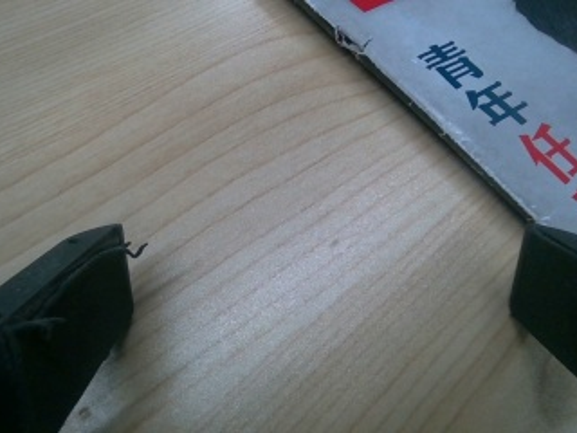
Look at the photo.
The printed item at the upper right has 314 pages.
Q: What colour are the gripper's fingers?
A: Black
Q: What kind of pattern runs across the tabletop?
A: Wood grain lines
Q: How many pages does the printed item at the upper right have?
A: 314 pages
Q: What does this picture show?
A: Two dark gripper fingers over a light wooden surface, with the worn corner of a printed item bearing Chinese characters at the upper right.
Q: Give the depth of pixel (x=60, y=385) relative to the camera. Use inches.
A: 2.5
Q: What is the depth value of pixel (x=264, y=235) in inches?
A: 4.1
